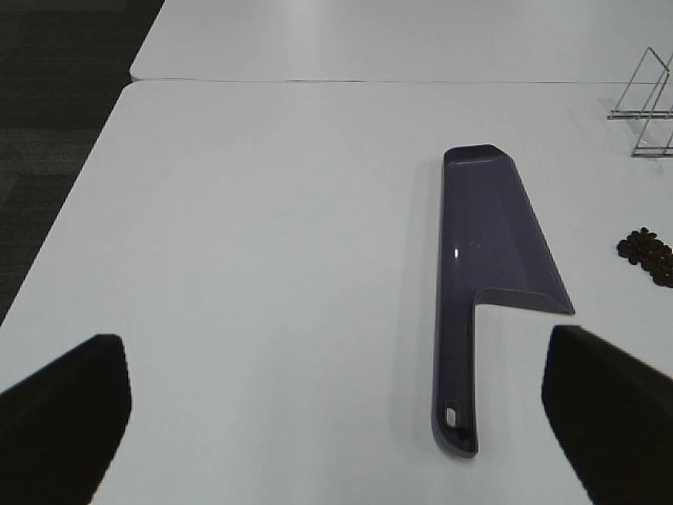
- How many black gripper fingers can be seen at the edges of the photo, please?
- There are two black gripper fingers in view.
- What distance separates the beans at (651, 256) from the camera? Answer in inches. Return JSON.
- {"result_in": 20.7}
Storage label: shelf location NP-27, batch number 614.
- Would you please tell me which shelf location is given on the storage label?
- The shelf location is NP-27.
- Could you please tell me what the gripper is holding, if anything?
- Nothing
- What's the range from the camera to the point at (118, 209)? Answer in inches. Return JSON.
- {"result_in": 22.0}
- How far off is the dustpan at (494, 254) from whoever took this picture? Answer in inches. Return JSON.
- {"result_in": 20.4}
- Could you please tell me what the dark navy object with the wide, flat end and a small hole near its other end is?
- A dustpan
